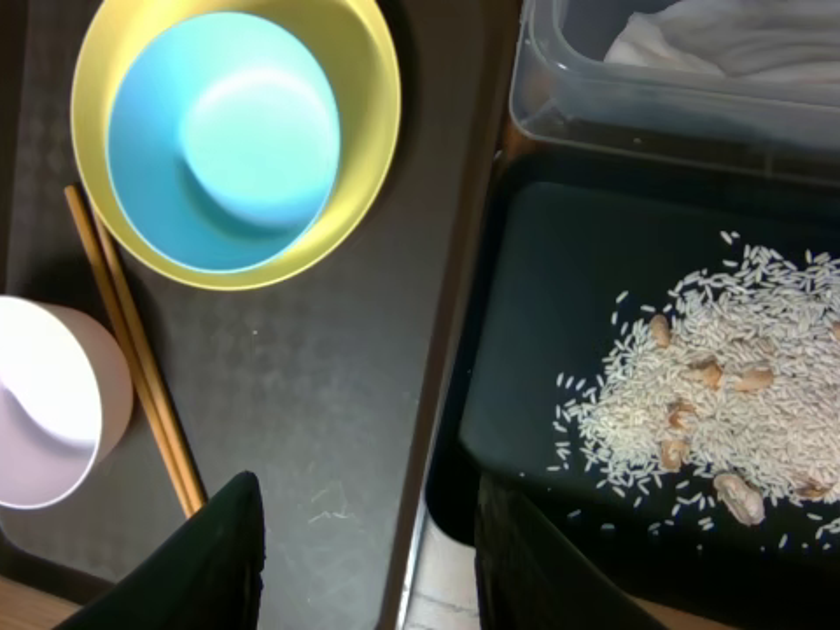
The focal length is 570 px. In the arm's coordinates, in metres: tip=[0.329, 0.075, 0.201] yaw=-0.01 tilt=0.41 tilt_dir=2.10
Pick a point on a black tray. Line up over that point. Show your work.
Black tray: pixel (578, 263)
Where the gripper would land: (451, 350)
Offset right in the image: about 0.061 m
Offset up in the image: about 0.046 m
Image right, in the arm's axes = (cos(yaw), sin(yaw)) = (cos(-0.01), sin(-0.01)) = (1.000, -0.010)
Image up, in the arm's axes = (-sin(yaw), cos(yaw)) = (0.010, 1.000)
Move = offset right * image right + offset up * image up = 0.061 * (1.000, -0.010) + 0.046 * (0.010, 1.000) = (0.061, 0.045) m
Goal = tip + move = (0.329, 0.075) + (0.061, 0.045) = (0.390, 0.120) m
Length of the move = sqrt(0.061^2 + 0.045^2) = 0.076 m
Already lined up (within 0.02 m)? 0.076 >= 0.02, so no
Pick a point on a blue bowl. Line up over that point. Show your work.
Blue bowl: pixel (228, 132)
Where the gripper would land: (451, 350)
Offset right in the image: about -0.123 m
Offset up in the image: about 0.116 m
Image right, in the arm's axes = (cos(yaw), sin(yaw)) = (cos(-0.01), sin(-0.01)) = (1.000, -0.010)
Image up, in the arm's axes = (-sin(yaw), cos(yaw)) = (0.010, 1.000)
Move = offset right * image right + offset up * image up = -0.123 * (1.000, -0.010) + 0.116 * (0.010, 1.000) = (-0.122, 0.117) m
Goal = tip + move = (0.329, 0.075) + (-0.122, 0.117) = (0.207, 0.192) m
Length of the move = sqrt((-0.122)^2 + 0.117^2) = 0.169 m
Already lined up (within 0.02 m)? 0.169 >= 0.02, so no
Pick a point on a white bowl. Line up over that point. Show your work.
White bowl: pixel (18, 403)
Where the gripper would land: (451, 350)
Offset right in the image: about -0.276 m
Offset up in the image: about -0.046 m
Image right, in the arm's axes = (cos(yaw), sin(yaw)) = (cos(-0.01), sin(-0.01)) = (1.000, -0.010)
Image up, in the arm's axes = (-sin(yaw), cos(yaw)) = (0.010, 1.000)
Move = offset right * image right + offset up * image up = -0.276 * (1.000, -0.010) + (-0.046) * (0.010, 1.000) = (-0.276, -0.043) m
Goal = tip + move = (0.329, 0.075) + (-0.276, -0.043) = (0.053, 0.032) m
Length of the move = sqrt((-0.276)^2 + (-0.043)^2) = 0.279 m
Already lined up (within 0.02 m)? 0.279 >= 0.02, so no
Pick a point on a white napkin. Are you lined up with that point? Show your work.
White napkin: pixel (753, 35)
Where the gripper would land: (451, 350)
Offset right in the image: about 0.124 m
Offset up in the image: about 0.140 m
Image right, in the arm's axes = (cos(yaw), sin(yaw)) = (cos(-0.01), sin(-0.01)) = (1.000, -0.010)
Image up, in the arm's axes = (-sin(yaw), cos(yaw)) = (0.010, 1.000)
Move = offset right * image right + offset up * image up = 0.124 * (1.000, -0.010) + 0.140 * (0.010, 1.000) = (0.125, 0.139) m
Goal = tip + move = (0.329, 0.075) + (0.125, 0.139) = (0.454, 0.214) m
Length of the move = sqrt(0.125^2 + 0.139^2) = 0.187 m
Lined up (within 0.02 m)? 0.187 >= 0.02, so no
